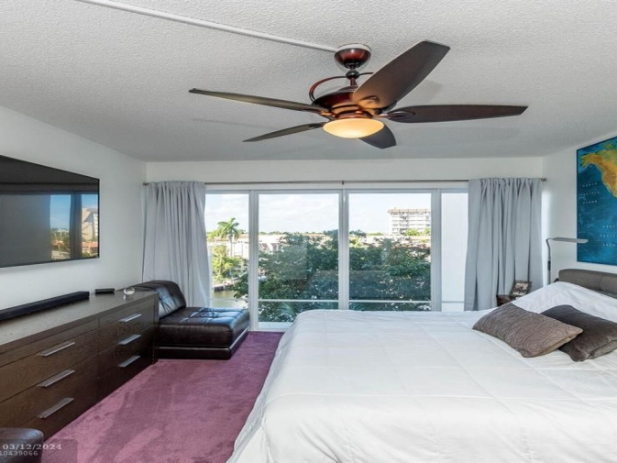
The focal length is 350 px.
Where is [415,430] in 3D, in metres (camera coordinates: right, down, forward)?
(0.47, 0.88, 1.55)

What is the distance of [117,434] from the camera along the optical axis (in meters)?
2.35

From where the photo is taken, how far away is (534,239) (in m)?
4.29

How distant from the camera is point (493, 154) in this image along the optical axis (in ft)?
14.2

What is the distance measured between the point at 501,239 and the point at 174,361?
404 cm

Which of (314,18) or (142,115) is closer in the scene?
(314,18)

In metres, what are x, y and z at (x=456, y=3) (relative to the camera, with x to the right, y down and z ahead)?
(0.61, -0.94, 1.45)

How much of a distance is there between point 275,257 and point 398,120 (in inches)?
128

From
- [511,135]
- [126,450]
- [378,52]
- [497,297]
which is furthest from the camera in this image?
[497,297]

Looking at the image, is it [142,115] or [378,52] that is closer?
[378,52]

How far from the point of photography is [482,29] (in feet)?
5.40

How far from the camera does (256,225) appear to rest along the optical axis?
4794mm

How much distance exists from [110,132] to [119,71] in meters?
1.46

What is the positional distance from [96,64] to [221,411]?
97.7 inches

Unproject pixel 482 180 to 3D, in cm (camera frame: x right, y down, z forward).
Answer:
(218, -64, 440)

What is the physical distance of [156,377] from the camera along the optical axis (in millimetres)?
3274

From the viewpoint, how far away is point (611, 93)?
242 centimetres

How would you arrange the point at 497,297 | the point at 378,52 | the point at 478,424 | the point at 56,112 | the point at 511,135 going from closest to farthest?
the point at 478,424 < the point at 378,52 < the point at 56,112 < the point at 511,135 < the point at 497,297

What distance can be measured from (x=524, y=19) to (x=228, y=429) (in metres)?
2.90

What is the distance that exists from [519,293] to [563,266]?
544mm

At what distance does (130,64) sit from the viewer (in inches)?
78.8

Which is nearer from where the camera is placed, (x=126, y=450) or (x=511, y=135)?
(x=126, y=450)

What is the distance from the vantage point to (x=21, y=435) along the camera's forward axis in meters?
1.67
